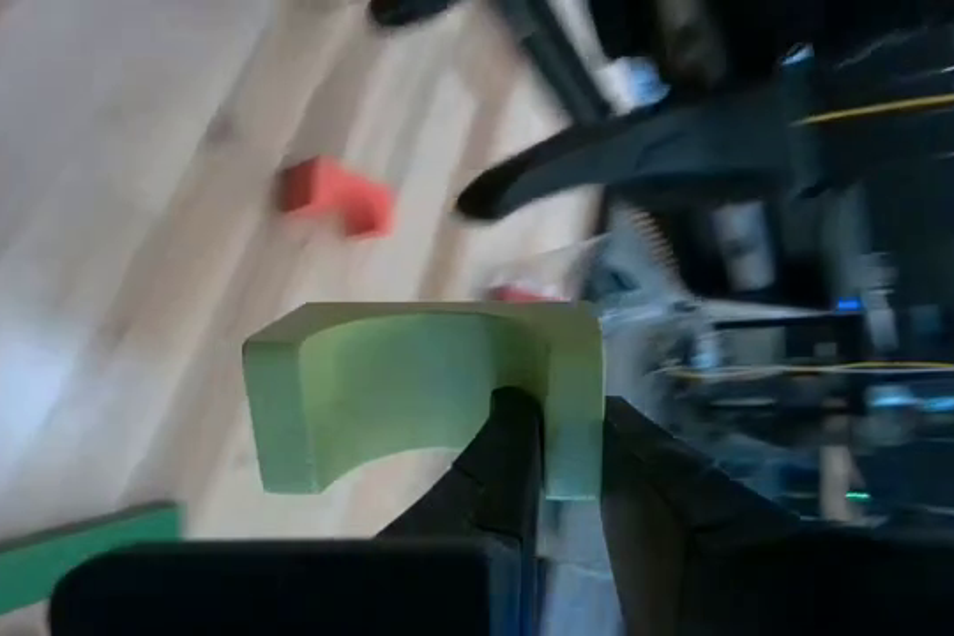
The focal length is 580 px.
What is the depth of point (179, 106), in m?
0.30
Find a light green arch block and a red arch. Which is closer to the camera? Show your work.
Light green arch block: at (412, 393), depth ≈ 12.5 cm
Red arch: at (331, 191), depth ≈ 33.8 cm
Comparison: 12.5 < 33.8
Closer to the camera: light green arch block
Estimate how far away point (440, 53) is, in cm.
47.4
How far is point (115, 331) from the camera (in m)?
0.27
